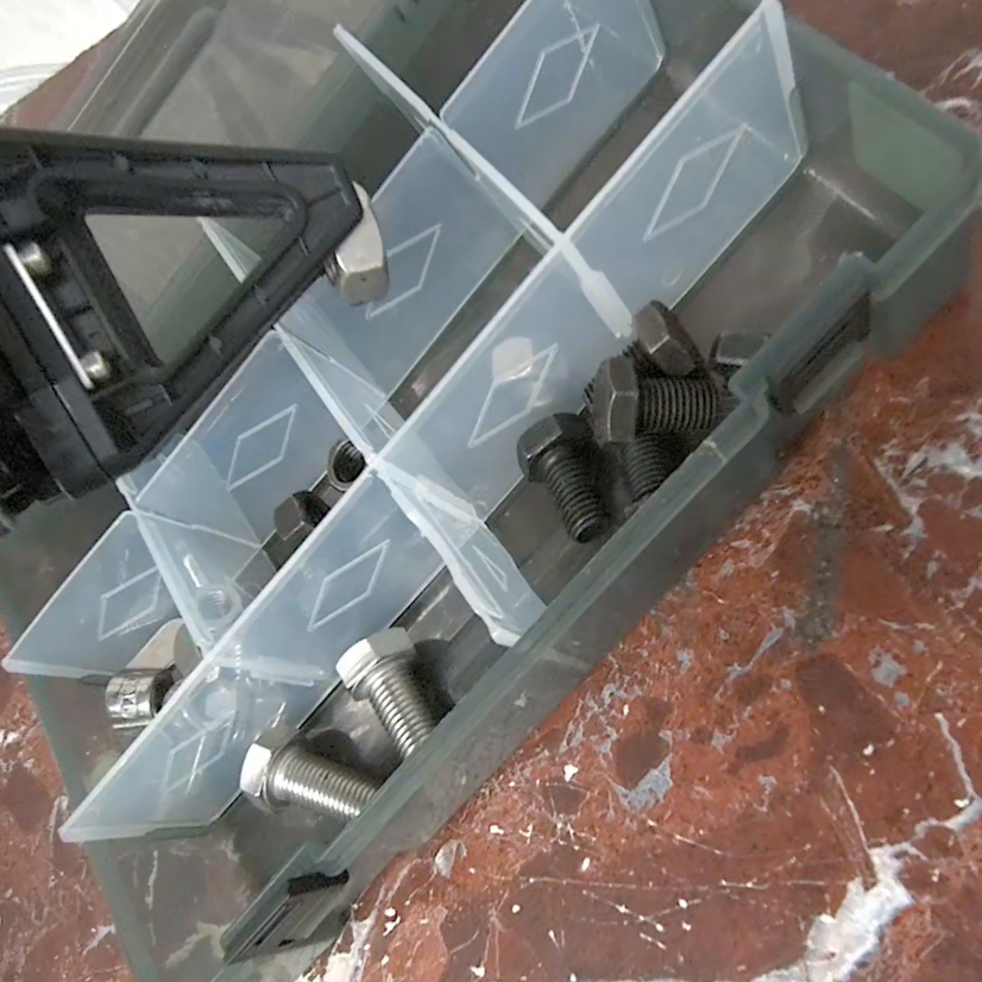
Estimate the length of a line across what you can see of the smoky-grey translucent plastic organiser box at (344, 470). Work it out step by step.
Actual span: about 29.7 cm
Edges: (63, 763), (785, 12)
Span in pixels = sqrt((785 - 63)^2 + (763 - 12)^2) = 1042 px
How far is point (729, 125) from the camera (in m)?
0.210
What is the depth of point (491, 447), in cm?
24.1
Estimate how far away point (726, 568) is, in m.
0.230
